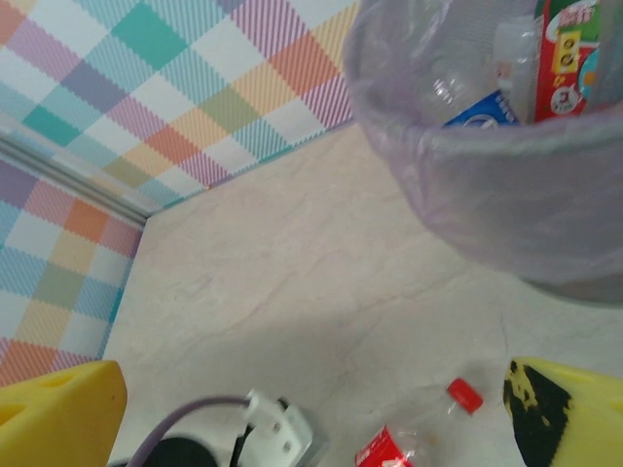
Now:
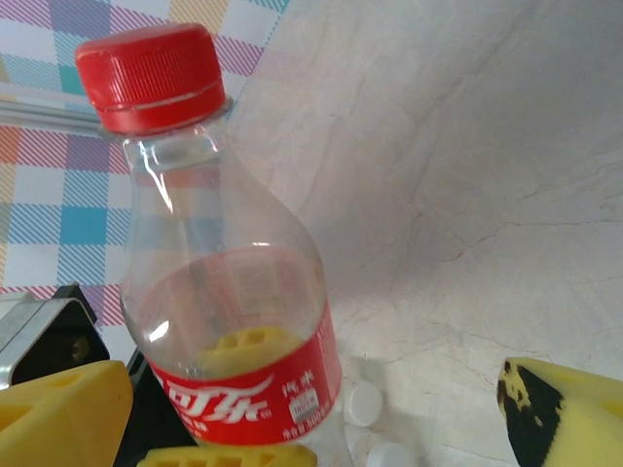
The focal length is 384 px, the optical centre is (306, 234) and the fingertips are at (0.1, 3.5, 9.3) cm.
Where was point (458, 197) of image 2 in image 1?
[378, 370]
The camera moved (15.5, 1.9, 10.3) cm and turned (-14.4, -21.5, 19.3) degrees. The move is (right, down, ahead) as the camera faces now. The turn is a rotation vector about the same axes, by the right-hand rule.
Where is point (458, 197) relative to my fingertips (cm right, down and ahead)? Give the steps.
Match in image 1: (378, 370)
Lens distortion: small
With the camera's turn undone = (378, 370) rotated by (14.4, 21.5, -19.3) degrees = (569, 222)
Parallax in x = 569 − 458 = 111 px
Pixels from centre = 569 − 306 = 263 px
Depth = (focal length × move right − pixels from centre × move ahead) / parallax = (384 × 15.5 − 263 × 10.3) / 111 = (5952 − 2708.9) / 111 = 3243.1 / 111 = 29.2 cm
Right of the camera = (x − centre x) × depth / focal length = (458 − 306) × 29.2 / 384 = 11.6 cm
Down from the camera = (y − centre y) × depth / focal length = (197 − 234) × 29.2 / 384 = -2.8 cm
Offset = (right, down, depth) − fingertips = (11.6, -2.8, 29.2) − (0.1, 3.5, 9.3) = (11.5, -6.3, 19.9) cm
Is that point where the fingertips would close? no
